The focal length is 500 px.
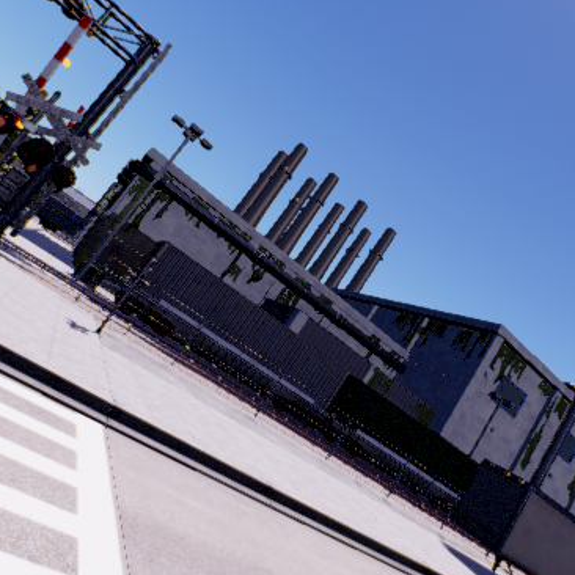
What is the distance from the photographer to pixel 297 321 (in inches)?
1474

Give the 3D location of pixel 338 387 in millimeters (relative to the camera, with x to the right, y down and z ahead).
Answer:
(2994, 5678, 28347)

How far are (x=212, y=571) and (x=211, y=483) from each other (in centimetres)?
326

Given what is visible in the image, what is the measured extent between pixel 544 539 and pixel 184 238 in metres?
32.8

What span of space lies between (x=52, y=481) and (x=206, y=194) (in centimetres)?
3731

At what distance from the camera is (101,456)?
723cm

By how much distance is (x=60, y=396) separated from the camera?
8348mm

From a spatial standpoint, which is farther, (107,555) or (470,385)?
(470,385)

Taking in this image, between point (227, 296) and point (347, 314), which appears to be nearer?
point (227, 296)

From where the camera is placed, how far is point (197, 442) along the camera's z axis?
1010cm

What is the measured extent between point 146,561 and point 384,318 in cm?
5491

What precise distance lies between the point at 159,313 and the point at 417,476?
19.0m

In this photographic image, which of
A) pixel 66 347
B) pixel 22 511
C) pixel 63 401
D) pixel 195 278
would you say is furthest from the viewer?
pixel 195 278

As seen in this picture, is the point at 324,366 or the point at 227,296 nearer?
the point at 227,296

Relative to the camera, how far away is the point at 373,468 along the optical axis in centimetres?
2999

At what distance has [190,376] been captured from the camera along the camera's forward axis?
1997 centimetres

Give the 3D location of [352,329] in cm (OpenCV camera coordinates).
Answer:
(633, 398, 4718)

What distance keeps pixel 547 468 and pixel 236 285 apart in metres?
32.9

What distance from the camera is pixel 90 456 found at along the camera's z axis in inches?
275

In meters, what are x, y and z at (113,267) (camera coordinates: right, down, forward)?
(-13.36, -1.50, 40.47)

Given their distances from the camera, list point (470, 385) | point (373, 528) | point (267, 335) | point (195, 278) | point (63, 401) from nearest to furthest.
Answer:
1. point (63, 401)
2. point (373, 528)
3. point (195, 278)
4. point (267, 335)
5. point (470, 385)

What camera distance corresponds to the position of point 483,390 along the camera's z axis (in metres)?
43.1

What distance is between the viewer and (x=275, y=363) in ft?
88.2
